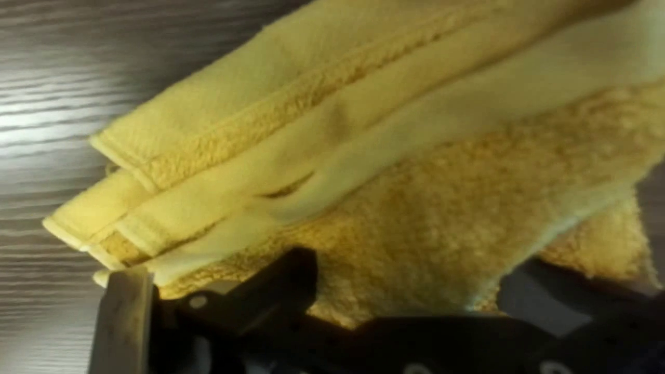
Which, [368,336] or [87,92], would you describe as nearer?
[368,336]

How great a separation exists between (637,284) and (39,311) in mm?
246

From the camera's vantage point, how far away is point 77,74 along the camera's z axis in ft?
0.409

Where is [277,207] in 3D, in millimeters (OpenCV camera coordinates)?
(-19, 7, 131)

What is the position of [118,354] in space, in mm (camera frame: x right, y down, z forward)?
(-45, 35, 80)

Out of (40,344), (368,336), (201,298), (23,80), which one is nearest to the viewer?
(368,336)

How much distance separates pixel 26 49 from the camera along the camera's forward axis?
12.2cm

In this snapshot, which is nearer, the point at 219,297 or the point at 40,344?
the point at 219,297

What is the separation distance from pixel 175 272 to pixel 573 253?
0.134 m

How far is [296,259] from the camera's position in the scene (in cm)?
12.7

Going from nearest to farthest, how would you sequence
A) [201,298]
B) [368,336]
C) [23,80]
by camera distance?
[368,336] < [201,298] < [23,80]

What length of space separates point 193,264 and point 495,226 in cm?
10.5

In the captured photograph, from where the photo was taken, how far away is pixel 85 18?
4.59 inches

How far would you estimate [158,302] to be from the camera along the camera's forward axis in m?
0.098

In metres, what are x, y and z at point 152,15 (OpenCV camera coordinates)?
(-0.054, -0.052, 0.115)

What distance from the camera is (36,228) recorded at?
0.158 meters

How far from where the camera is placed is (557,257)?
122 mm

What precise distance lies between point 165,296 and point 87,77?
79 mm

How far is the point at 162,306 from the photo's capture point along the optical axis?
98 mm

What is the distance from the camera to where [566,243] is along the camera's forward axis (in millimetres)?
121

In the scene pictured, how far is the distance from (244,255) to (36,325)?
136 mm

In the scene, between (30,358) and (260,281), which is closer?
(260,281)

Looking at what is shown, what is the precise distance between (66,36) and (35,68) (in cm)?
1.7
